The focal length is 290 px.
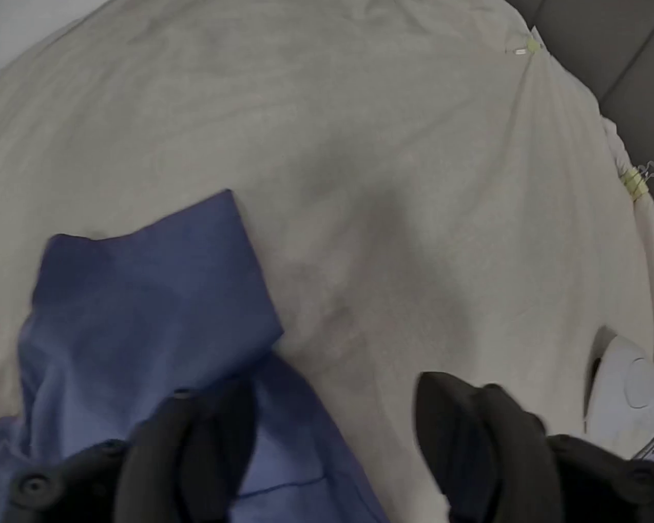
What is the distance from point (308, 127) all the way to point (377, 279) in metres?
0.104

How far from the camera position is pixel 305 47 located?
20.5 centimetres

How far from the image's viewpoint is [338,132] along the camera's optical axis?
16.6 cm

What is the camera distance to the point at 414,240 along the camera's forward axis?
14.0cm

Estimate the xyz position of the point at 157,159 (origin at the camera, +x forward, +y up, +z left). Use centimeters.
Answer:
(16.2, 6.5, 11.1)

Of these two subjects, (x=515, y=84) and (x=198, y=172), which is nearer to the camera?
(x=198, y=172)

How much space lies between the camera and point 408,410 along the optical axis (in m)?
0.114

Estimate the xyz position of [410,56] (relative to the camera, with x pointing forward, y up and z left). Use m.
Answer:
(0.202, 0.175, -0.070)

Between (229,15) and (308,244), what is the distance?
1.007ft

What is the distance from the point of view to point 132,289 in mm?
125

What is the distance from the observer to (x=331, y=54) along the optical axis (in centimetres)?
20.1

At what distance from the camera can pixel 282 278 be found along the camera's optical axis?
135 millimetres

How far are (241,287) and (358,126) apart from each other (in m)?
0.119

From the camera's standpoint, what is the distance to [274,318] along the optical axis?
12.0 cm

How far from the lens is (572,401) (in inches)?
4.35

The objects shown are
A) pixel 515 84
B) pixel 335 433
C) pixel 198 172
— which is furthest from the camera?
pixel 515 84

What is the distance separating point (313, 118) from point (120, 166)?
0.136 metres

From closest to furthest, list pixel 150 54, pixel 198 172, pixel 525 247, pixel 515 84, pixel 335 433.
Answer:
1. pixel 335 433
2. pixel 525 247
3. pixel 198 172
4. pixel 515 84
5. pixel 150 54

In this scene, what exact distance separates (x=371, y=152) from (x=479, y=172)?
67 millimetres

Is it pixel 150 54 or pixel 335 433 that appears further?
pixel 150 54

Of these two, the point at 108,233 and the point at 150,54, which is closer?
the point at 108,233

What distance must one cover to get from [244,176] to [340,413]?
13.1 cm

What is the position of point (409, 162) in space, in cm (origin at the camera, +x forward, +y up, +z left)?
(15.7, 5.7, -4.7)
